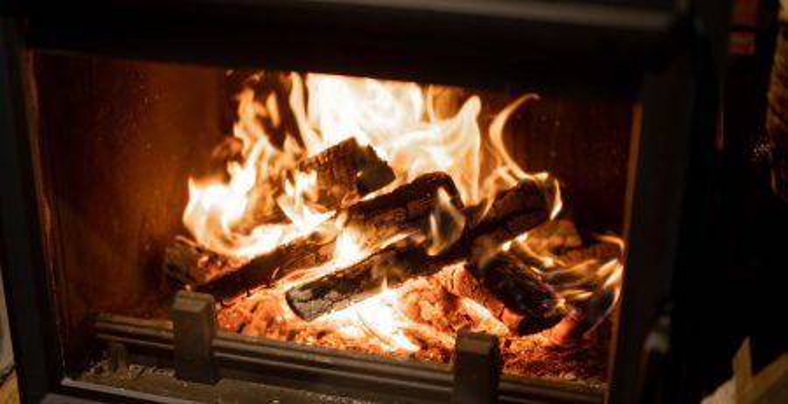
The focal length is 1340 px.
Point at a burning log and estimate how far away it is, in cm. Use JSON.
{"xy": [323, 240], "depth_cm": 105.2}
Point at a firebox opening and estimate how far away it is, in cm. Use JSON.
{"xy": [337, 207], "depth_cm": 108.7}
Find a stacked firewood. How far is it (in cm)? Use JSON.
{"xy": [410, 247], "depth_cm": 100.9}
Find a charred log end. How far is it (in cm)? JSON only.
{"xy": [347, 172], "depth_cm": 107.3}
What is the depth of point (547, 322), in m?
1.008
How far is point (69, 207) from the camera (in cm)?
96.6
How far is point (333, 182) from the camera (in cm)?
108.0
